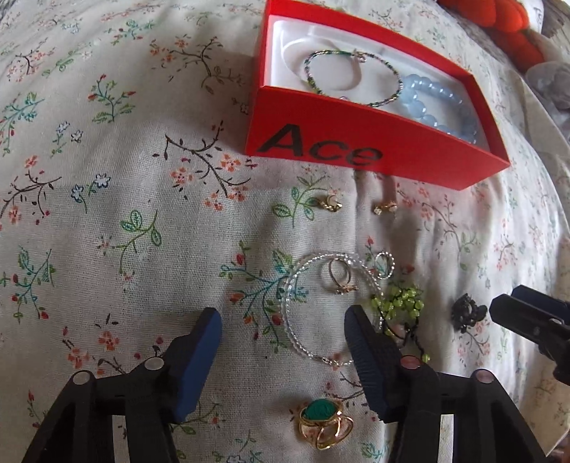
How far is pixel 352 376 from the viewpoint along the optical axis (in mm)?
127

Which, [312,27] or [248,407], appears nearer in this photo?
[248,407]

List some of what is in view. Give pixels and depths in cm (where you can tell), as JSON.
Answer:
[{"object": "green-stone ring", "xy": [320, 420]}, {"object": "red box", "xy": [356, 156], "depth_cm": 14.5}, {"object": "blue bead bracelet", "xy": [438, 106]}, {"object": "bed", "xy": [106, 213], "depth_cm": 10.6}, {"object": "clear bead bracelet", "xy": [290, 299]}, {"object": "thin beaded bracelet", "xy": [352, 78]}]

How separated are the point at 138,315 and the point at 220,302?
0.041m

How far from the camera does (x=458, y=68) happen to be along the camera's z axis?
146 mm

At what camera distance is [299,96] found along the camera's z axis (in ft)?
0.318

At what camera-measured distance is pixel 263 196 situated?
5.42 inches

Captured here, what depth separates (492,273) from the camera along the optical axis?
174 mm

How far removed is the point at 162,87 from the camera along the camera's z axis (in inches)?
5.15

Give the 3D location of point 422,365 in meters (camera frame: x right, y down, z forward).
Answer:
(0.046, 0.042, 0.072)

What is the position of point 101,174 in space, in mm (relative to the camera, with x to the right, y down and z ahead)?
(-96, -34, 108)

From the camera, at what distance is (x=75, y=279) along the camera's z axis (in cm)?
9.5

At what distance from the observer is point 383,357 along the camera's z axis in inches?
3.09

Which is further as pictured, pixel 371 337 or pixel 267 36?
pixel 267 36

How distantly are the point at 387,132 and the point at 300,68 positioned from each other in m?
0.062

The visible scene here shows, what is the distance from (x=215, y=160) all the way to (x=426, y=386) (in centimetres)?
13.9

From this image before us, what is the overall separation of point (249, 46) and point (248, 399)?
23.3 centimetres
